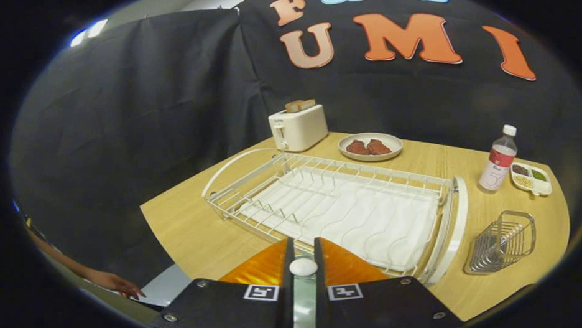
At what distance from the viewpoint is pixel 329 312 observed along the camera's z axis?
0.177 feet

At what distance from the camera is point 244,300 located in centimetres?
6.1

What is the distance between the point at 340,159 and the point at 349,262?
471mm

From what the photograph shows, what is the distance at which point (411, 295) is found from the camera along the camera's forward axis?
5.3cm

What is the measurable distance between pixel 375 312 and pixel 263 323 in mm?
44

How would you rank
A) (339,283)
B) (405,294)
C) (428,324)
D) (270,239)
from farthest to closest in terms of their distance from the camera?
(270,239)
(339,283)
(405,294)
(428,324)

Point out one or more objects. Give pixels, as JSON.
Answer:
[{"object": "white plate", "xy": [370, 157]}, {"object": "spoon", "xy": [302, 267]}, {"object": "wooden table", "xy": [187, 226]}, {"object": "wire basket", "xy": [502, 243]}, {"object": "bottle", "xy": [498, 160]}, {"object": "white wire dish rack", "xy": [329, 207]}]

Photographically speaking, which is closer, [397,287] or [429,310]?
[429,310]

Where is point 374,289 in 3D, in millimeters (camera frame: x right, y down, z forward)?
(39, 56, 64)

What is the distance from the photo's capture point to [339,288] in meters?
0.068

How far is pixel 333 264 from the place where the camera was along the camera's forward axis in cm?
9.5

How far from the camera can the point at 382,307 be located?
52mm

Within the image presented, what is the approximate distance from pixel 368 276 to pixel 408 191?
33.3cm

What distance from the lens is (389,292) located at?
5.9 centimetres

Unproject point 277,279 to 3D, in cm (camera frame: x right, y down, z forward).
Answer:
(-0.8, 6.0, 8.3)

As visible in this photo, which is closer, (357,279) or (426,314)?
(426,314)

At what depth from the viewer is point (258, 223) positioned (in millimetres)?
362
